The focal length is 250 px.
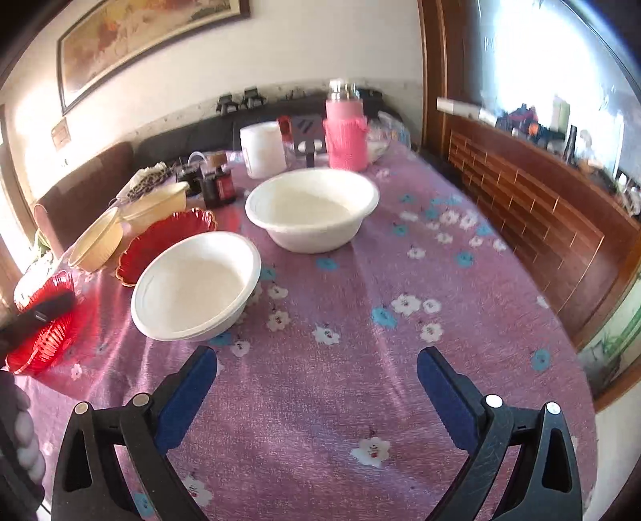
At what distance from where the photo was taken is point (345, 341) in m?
0.20

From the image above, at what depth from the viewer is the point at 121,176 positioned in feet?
4.20

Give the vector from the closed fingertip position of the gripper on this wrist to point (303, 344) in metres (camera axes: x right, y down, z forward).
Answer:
(-0.012, 0.019, 0.068)

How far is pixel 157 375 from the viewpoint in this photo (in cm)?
17.7

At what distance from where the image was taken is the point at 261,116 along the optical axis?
1260 millimetres

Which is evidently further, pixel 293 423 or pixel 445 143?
pixel 445 143

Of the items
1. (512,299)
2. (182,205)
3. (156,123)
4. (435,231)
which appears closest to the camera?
(512,299)

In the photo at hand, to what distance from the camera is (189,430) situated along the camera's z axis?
0.14 metres

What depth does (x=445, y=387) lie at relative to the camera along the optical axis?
0.256ft

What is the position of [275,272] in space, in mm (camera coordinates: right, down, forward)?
(-44, -4, 262)

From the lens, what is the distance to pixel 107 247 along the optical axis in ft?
0.98

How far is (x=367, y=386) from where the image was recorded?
0.546 feet

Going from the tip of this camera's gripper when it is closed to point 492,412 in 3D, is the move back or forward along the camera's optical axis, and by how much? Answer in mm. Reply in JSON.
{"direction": "back", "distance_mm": 74}

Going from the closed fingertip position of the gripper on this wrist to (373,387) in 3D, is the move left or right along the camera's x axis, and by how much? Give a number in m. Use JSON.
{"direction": "right", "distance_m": 0.041}

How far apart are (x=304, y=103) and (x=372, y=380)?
5.144ft

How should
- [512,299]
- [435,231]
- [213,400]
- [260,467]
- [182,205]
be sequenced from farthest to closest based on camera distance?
[182,205]
[435,231]
[512,299]
[213,400]
[260,467]

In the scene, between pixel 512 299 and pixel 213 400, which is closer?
pixel 213 400

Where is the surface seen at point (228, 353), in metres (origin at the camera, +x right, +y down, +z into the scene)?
(-0.075, 0.066, 0.195)

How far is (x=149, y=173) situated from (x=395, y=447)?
853mm

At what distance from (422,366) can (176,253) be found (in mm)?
254

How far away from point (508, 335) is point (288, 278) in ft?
0.76

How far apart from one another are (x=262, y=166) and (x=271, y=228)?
11.43 inches

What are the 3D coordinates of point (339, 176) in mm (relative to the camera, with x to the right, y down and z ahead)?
(31, -135, 313)

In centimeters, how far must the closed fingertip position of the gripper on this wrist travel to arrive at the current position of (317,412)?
6.5

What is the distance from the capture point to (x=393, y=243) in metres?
0.29

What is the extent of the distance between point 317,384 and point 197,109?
1.93m

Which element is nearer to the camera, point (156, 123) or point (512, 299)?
point (512, 299)
